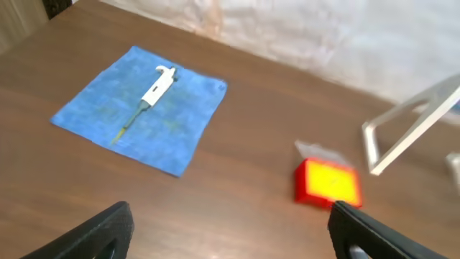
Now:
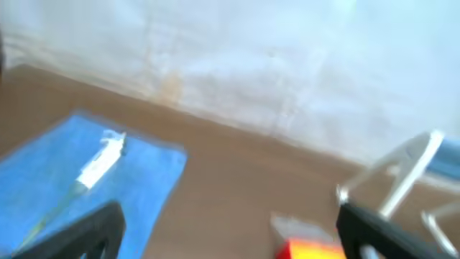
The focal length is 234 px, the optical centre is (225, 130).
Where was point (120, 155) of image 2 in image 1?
[173, 81]
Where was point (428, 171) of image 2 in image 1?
[456, 111]
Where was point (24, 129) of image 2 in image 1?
[98, 57]
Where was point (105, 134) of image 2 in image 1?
[159, 63]
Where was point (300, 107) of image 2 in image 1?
[341, 42]
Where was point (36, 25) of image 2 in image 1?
out of view
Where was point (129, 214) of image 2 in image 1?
[181, 127]
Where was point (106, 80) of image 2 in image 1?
[156, 11]
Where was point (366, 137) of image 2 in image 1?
[410, 75]
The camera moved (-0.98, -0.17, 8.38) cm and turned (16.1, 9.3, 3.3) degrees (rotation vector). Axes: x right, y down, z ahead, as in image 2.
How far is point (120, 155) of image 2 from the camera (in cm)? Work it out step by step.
Match in image 1: (173, 81)
Lens distortion: small
Corrected for the turn = (173, 81) rotated by (-16.1, -9.3, -3.3) degrees = (131, 151)
Disparity in x = 131 - 120 = 11 px
Pixels from centre = 131 - 225 = -94 px
Depth = (focal length * move right - pixels from centre * move ahead) / disparity = (234 * (-0.98) - (-94) * 8.38) / 11 = (-229.32 - (-787.72)) / 11 = 558.4 / 11 = 50.8 cm
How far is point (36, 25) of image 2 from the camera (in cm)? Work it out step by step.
Match in image 1: out of view, so can't triangulate
Estimated depth ≈ 61.4 cm
